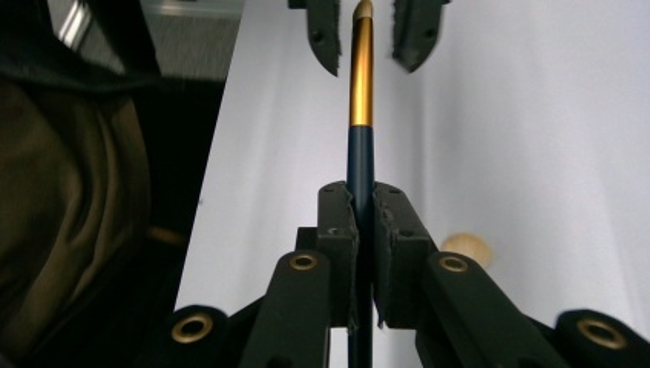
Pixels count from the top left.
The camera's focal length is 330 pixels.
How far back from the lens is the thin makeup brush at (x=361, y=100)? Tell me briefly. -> The camera sees the thin makeup brush at (x=361, y=100) at a depth of 3.8 in.
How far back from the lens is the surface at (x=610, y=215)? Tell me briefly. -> The camera sees the surface at (x=610, y=215) at a depth of 8.2 in.
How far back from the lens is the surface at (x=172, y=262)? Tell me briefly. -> The camera sees the surface at (x=172, y=262) at a depth of 12.5 in.
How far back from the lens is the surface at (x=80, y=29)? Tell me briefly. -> The camera sees the surface at (x=80, y=29) at a depth of 41.9 in.
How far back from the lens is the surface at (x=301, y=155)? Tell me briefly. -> The camera sees the surface at (x=301, y=155) at a depth of 8.9 in.
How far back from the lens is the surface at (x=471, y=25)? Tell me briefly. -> The camera sees the surface at (x=471, y=25) at a depth of 10.7 in.
